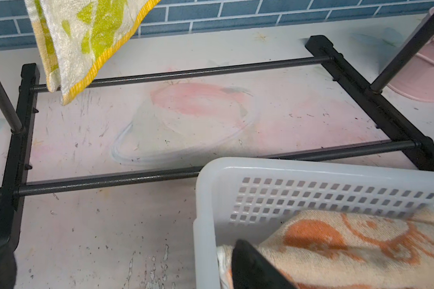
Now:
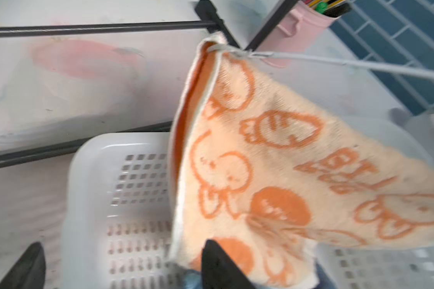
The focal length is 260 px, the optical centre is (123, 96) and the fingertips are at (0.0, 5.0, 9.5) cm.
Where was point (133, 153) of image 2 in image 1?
[250, 176]
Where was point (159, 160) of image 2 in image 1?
[275, 186]
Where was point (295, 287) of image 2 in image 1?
out of view
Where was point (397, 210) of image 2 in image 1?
out of view
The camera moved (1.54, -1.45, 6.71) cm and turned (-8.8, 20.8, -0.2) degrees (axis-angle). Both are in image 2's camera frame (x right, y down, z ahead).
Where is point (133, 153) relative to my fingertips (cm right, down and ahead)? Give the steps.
In image 1: (250, 176)
Lens distortion: small, but non-square pixels can throw off triangulation
Estimated depth ≈ 22.6 cm
Right of the camera ≈ 0.9 cm
Down from the camera ≈ 4.6 cm
Offset = (right, down, depth) − fingertips = (0.9, 4.6, 22.6) − (0.0, 5.0, 9.5) = (0.9, -0.4, 13.1) cm
Between the fingers? no
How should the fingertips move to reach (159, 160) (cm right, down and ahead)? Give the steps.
In image 1: (275, 186)
Lens distortion: small, but non-square pixels can throw off triangulation
Estimated depth ≈ 23.8 cm
Right of the camera ≈ 3.3 cm
Down from the camera ≈ 5.5 cm
Offset = (right, down, depth) − fingertips = (3.3, 5.5, 23.8) − (0.0, 5.0, 9.5) = (3.3, 0.5, 14.3) cm
Between the fingers? no
